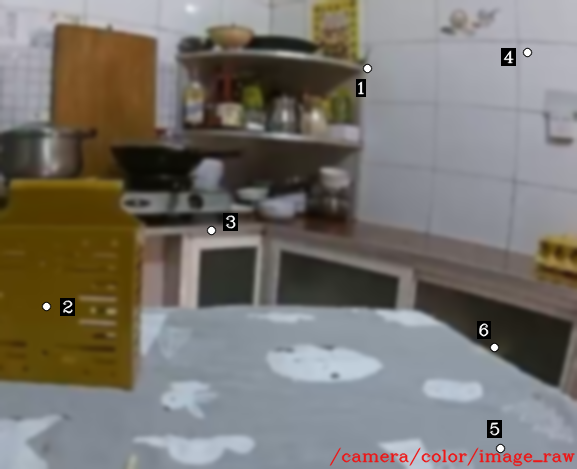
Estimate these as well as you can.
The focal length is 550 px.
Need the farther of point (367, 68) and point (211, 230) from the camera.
point (367, 68)
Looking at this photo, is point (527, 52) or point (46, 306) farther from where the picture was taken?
point (527, 52)
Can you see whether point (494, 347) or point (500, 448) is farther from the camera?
point (494, 347)
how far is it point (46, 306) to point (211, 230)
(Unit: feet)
4.0
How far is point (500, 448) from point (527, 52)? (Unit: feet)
5.6
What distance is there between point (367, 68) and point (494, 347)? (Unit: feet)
4.2
